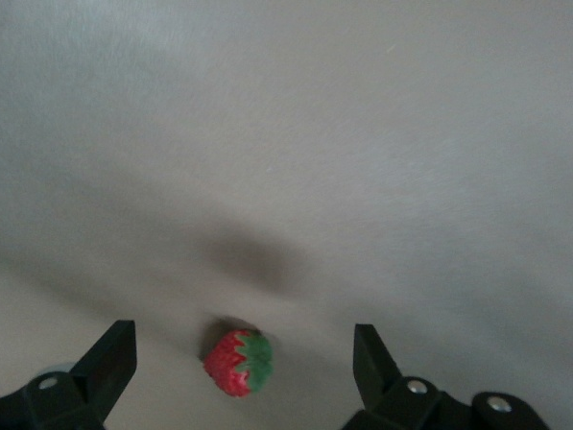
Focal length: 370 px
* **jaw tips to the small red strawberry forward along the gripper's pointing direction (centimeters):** 2
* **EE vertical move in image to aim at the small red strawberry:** down
